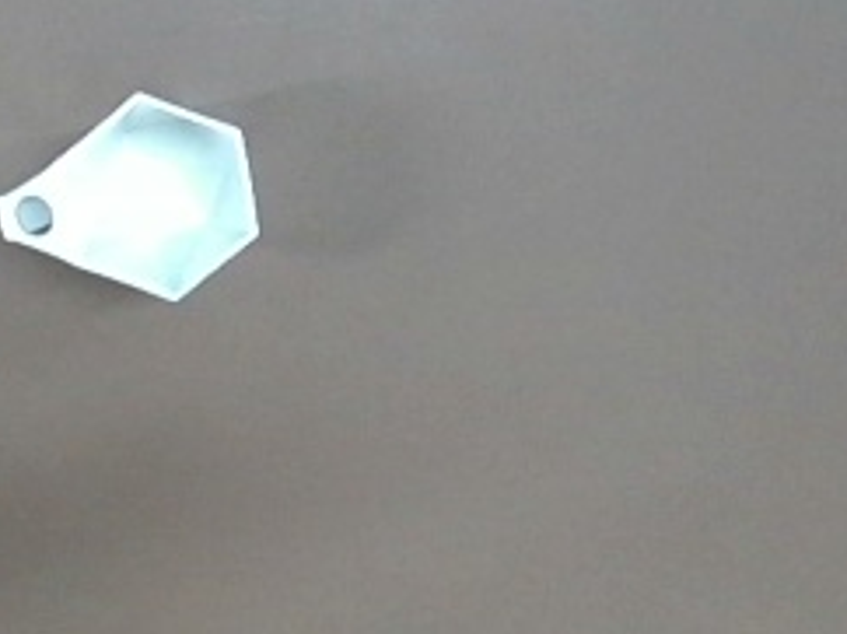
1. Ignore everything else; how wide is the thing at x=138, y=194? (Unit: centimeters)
10.5 centimeters.
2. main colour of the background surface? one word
Gray
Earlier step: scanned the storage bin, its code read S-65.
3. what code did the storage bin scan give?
The storage bin's code was S-65.
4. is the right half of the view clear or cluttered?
Clear, nothing on it
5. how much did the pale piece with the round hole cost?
Can't tell from the photo
